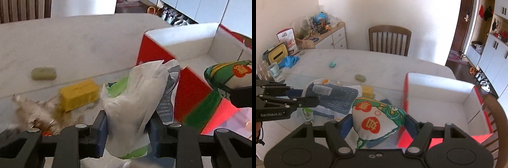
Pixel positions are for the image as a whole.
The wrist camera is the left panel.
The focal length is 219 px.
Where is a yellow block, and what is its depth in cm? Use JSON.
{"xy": [79, 95], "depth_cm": 37.0}
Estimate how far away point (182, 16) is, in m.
2.642
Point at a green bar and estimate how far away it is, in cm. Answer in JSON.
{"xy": [44, 73], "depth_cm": 41.9}
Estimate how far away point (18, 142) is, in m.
0.083
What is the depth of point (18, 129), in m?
0.275
